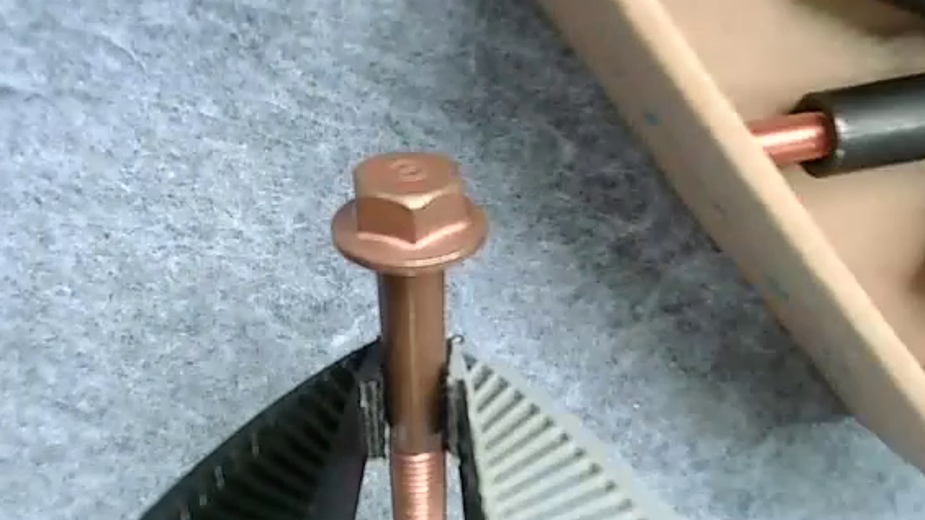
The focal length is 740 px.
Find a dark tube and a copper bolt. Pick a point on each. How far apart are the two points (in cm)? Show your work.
Dark tube: at (889, 121), depth ~ 14.1 cm
Copper bolt: at (413, 223), depth ~ 9.8 cm
Gap in the image plane ~ 9.3 cm
Depth gap = 14.1 - 9.8 = 4.3 cm
Distance = sqrt(gap in the image plane**2 + depth gap**2) = sqrt(9.3**2 + 4.3**2) = 10.2 cm
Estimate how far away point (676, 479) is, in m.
0.187
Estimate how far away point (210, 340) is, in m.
0.168
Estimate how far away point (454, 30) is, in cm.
15.0
